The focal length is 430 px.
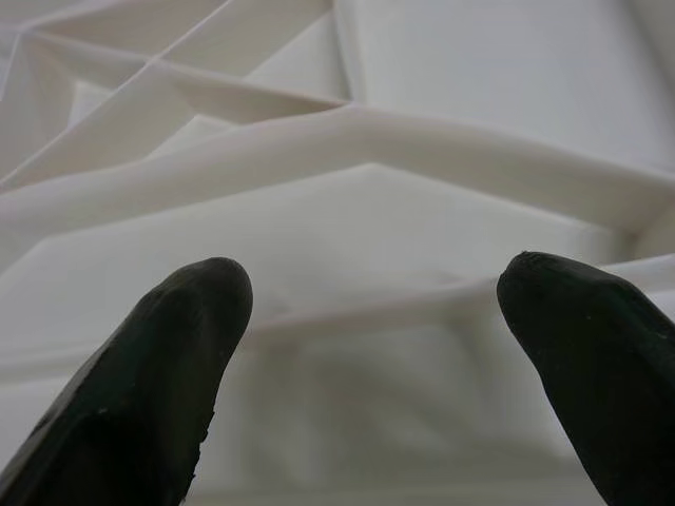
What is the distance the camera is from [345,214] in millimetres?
138

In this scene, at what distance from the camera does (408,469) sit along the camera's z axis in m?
0.106

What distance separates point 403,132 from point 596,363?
0.283 ft

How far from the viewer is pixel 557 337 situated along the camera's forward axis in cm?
7.9

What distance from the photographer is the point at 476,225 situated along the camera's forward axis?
13.0 centimetres

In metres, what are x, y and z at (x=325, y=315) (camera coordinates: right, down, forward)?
(-0.005, 0.019, 0.122)

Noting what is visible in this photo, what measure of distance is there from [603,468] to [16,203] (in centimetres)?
18.5

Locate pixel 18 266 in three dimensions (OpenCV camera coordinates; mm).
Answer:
(-121, 6, 158)

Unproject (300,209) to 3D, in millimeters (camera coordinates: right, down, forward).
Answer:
(-14, -14, 142)

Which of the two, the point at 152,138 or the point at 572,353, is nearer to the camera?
the point at 572,353

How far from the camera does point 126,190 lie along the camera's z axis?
14.8 cm

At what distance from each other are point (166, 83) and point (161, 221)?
53 mm

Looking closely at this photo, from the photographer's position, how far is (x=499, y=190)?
0.431ft

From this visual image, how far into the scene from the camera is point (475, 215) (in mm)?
132

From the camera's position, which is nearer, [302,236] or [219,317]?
[219,317]

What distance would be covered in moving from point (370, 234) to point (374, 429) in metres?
0.056

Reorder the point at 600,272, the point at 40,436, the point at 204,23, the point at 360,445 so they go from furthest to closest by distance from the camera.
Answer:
the point at 204,23, the point at 360,445, the point at 600,272, the point at 40,436

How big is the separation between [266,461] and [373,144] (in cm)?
9.7

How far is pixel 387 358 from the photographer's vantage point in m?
0.118

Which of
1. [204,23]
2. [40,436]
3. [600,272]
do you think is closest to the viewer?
[40,436]

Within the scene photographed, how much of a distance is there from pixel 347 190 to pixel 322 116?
0.025 metres

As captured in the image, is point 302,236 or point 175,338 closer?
point 175,338

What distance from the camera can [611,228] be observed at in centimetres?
12.2
